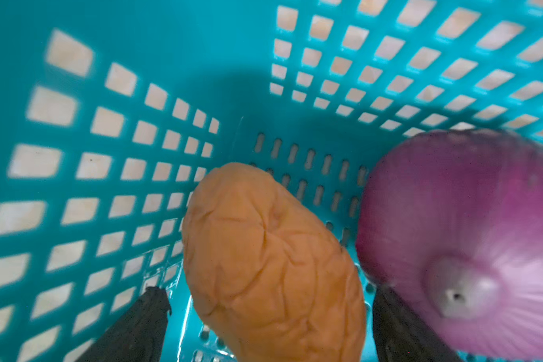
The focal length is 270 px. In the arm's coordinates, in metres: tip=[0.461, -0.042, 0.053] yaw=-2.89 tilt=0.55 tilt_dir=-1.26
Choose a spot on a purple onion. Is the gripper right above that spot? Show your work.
Purple onion: at (490, 243)
Spot straight below the gripper: (263, 305)
Error right in the picture: about 0.061 m
Error up in the picture: about 0.026 m
Picture right, in the arm's axes = (cos(yaw), sin(yaw)) = (cos(-2.89), sin(-2.89)) = (-0.969, -0.249)
Picture up, in the arm's axes = (-sin(yaw), cos(yaw)) = (0.249, -0.969)
Move = error right * picture right + error up * picture up = 0.061 * (-0.969, -0.249) + 0.026 * (0.249, -0.969) = (-0.053, -0.040) m
Goal = tip + move = (0.461, -0.042) + (-0.053, -0.040) = (0.408, -0.082) m
Distance to move = sqrt((-0.053)^2 + (-0.040)^2) = 0.066 m
Lined up (within 0.02 m)? 0.066 >= 0.02, so no
